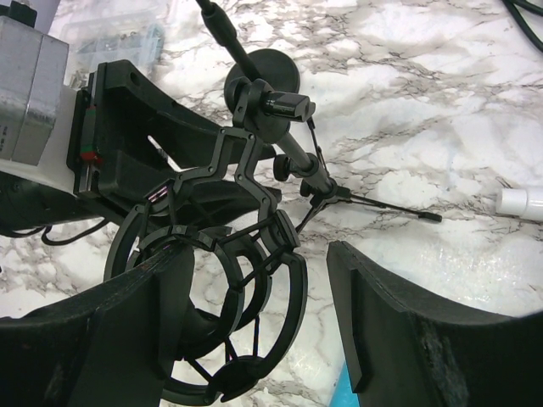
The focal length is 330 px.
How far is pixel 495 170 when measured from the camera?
351 mm

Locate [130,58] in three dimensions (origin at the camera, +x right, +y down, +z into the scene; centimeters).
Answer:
(-24.5, -25.1, 56.3)

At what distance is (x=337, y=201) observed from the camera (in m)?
0.39

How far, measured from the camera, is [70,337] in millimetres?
61

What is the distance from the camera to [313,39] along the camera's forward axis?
45.8 centimetres

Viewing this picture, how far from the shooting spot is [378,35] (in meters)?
0.43

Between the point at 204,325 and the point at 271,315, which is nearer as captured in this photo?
the point at 204,325

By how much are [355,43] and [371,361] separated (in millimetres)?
440

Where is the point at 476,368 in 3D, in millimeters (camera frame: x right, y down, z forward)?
(29, 24, 47)

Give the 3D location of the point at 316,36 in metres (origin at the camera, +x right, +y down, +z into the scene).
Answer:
(0.059, -0.235, 0.459)

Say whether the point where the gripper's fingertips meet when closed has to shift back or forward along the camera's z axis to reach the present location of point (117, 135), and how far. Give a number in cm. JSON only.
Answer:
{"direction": "forward", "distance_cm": 3.5}

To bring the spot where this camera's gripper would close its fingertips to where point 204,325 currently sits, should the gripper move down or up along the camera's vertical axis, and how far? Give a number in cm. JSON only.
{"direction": "down", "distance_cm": 3.2}

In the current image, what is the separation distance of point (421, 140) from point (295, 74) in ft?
0.60

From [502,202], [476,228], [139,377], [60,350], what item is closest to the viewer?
[60,350]

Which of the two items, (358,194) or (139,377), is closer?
(139,377)

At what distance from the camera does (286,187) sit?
1.394 feet

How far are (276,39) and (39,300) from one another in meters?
0.55

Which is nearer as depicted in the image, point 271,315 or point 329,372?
point 329,372

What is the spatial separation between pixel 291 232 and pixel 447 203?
284 millimetres

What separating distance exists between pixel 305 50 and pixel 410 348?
18.33 inches

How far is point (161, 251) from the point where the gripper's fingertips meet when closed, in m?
0.04

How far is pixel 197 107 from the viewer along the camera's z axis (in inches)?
19.70

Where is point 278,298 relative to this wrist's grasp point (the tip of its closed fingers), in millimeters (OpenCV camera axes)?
(12, 93, 251)

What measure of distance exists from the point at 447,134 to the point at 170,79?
1.356 feet

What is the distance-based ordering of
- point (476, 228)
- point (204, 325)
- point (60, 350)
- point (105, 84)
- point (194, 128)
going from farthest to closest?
point (476, 228), point (194, 128), point (105, 84), point (204, 325), point (60, 350)

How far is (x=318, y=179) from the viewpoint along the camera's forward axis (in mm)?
277

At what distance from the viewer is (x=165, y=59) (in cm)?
54.4
